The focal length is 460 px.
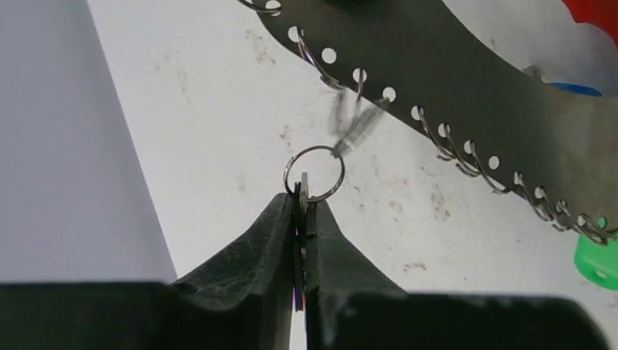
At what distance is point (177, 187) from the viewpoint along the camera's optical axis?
0.545 m

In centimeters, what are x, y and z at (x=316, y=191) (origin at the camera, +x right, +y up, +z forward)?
(0.6, -1.2, 33.4)

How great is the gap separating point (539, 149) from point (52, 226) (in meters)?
0.594

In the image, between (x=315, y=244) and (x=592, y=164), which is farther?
(x=592, y=164)

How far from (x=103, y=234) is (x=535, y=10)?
590 millimetres

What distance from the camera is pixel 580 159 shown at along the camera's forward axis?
0.147m

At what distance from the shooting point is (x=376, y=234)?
300mm

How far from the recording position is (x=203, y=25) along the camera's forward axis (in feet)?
1.250

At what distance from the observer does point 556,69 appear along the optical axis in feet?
0.594

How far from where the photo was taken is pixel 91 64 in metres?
0.611

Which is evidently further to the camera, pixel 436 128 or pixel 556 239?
pixel 556 239

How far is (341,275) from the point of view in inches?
3.24

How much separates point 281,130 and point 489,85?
224mm

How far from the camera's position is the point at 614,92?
0.168m

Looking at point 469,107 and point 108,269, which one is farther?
point 108,269

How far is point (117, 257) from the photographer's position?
629 millimetres

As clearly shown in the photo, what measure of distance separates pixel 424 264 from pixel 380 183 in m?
0.055

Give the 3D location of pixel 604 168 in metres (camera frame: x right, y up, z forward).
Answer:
(0.101, 0.002, 0.153)

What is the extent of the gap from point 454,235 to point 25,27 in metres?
0.576

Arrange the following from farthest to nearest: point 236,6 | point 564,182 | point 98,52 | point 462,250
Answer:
point 98,52, point 236,6, point 462,250, point 564,182

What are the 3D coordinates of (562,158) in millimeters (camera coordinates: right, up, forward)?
(82, 5, 144)

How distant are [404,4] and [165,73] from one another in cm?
39.6

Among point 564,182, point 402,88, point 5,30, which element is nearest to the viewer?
point 402,88
